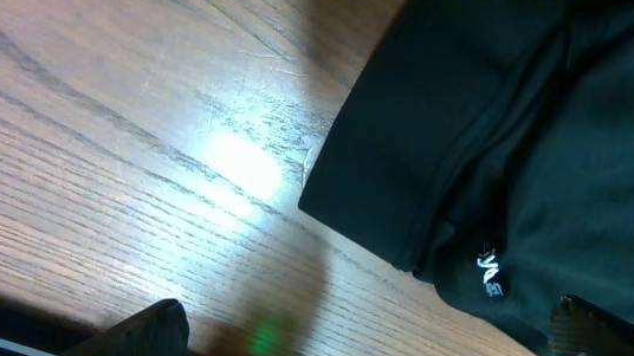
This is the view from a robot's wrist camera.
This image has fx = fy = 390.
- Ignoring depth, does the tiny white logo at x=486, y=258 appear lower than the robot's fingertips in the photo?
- No.
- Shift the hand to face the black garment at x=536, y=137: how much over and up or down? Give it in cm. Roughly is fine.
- About 8 cm to the right and 1 cm up.
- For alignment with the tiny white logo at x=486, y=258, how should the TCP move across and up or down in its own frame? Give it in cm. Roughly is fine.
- In the gripper's own frame, pointing the fingers straight at the tiny white logo at x=486, y=258 calls for a shift of 6 cm to the right and 5 cm down.
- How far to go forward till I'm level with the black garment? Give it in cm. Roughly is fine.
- About 11 cm.
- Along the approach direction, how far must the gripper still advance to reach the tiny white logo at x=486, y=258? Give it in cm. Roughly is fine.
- Approximately 9 cm.
